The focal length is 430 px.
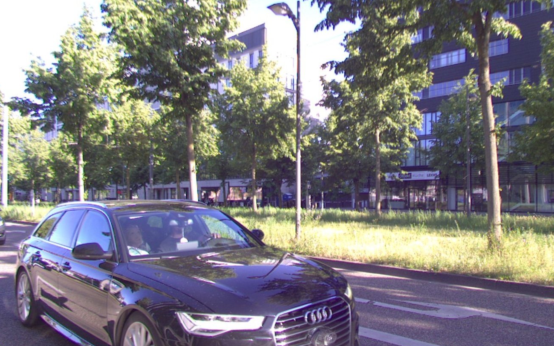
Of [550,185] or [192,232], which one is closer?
[192,232]

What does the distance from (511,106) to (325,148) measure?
2165cm

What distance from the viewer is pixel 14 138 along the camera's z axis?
36.8 metres

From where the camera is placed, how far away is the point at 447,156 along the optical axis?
98.0ft

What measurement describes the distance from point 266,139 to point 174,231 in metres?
23.1

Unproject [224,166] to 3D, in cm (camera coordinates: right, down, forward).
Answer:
(-621, -76, 5238)

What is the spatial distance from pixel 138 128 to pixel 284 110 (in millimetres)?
19882

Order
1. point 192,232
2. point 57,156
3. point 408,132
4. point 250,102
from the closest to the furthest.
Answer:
point 192,232 < point 408,132 < point 250,102 < point 57,156

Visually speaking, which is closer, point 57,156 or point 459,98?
point 459,98

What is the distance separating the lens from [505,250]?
24.1 ft

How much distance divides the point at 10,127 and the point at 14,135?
1.35 m

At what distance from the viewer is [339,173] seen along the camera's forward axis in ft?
124

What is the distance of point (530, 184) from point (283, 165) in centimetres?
2552

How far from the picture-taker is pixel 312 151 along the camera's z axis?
4288cm

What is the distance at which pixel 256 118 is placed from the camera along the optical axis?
28614 mm

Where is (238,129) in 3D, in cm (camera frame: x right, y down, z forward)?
(-262, -302, 3070)

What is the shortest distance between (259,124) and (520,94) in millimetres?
27332

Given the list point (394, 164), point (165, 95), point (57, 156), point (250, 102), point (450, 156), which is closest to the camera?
point (165, 95)

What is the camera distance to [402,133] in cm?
2487

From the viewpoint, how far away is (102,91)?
21.4 metres

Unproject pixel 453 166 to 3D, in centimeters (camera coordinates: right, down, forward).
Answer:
(1269, -48, 2952)

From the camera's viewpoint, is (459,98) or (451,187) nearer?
(459,98)

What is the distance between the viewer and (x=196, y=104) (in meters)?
15.2
